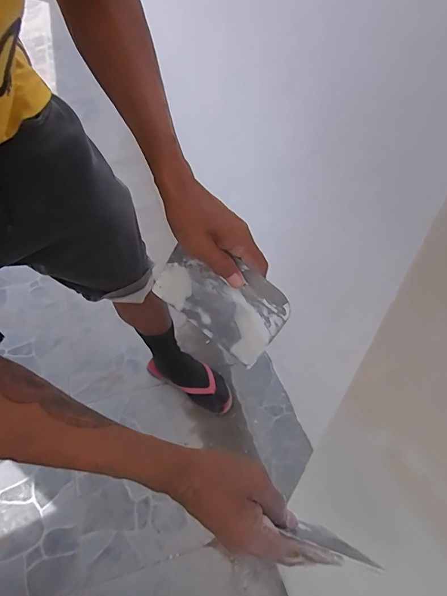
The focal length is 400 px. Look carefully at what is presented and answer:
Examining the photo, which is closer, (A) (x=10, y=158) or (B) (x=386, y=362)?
(B) (x=386, y=362)

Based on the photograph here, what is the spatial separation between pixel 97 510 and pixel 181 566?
20.4cm

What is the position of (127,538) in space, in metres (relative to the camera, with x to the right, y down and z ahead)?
(-0.190, 0.477, 0.790)

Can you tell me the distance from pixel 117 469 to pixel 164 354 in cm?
61.2

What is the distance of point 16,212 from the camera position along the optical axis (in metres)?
0.489

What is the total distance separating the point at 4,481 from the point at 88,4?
2.964ft

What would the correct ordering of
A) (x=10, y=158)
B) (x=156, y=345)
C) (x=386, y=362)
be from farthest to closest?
(x=156, y=345), (x=10, y=158), (x=386, y=362)

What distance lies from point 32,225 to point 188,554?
26.53 inches

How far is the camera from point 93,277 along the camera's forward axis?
57.5 centimetres

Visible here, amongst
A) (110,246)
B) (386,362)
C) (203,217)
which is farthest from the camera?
(110,246)

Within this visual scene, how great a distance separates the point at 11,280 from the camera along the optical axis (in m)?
1.246

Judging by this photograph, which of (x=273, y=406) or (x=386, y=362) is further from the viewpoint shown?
(x=273, y=406)

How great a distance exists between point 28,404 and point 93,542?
24.69 inches

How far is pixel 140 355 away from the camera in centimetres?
106.0

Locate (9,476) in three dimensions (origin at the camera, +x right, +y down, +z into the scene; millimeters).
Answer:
(-468, 391, 874)

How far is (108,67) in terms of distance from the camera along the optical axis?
382 millimetres

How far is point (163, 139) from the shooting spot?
383 millimetres

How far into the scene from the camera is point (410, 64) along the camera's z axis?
377mm

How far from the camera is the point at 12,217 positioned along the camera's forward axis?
0.487 meters

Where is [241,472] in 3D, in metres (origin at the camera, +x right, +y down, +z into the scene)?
(0.015, 0.148, 0.339)

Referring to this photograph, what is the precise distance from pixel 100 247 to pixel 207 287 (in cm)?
21.8

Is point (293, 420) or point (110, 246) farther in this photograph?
point (293, 420)

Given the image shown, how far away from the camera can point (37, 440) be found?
0.318m
